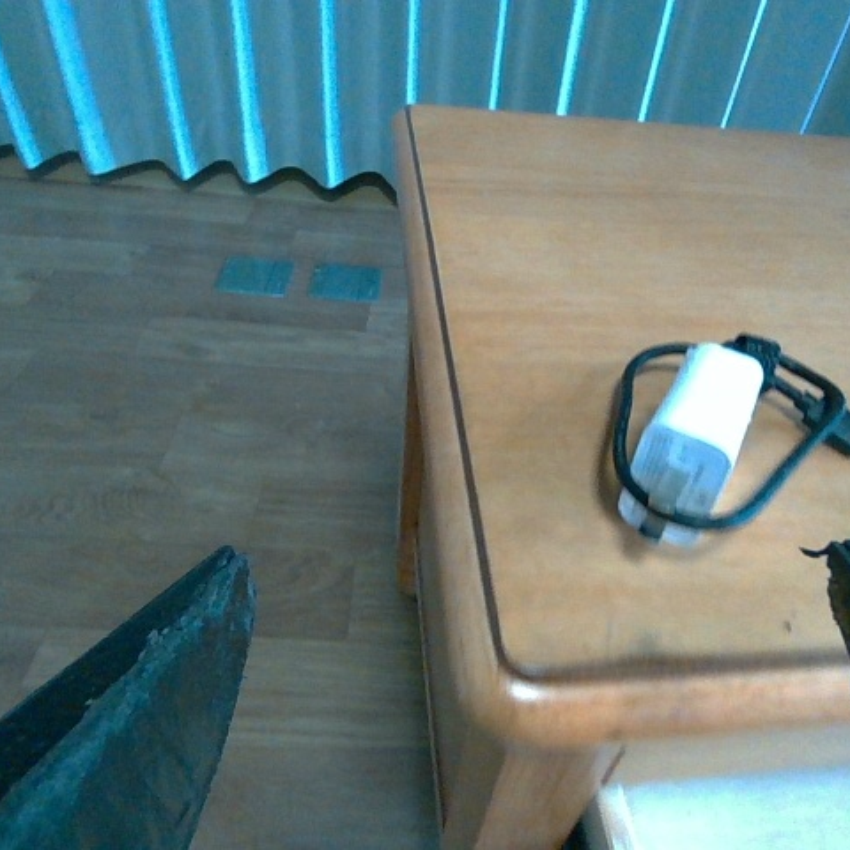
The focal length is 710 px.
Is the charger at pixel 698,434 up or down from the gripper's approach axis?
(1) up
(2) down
2
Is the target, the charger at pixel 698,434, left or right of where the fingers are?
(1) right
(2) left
1
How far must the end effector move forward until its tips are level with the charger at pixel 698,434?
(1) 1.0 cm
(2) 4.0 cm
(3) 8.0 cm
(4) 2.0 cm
3
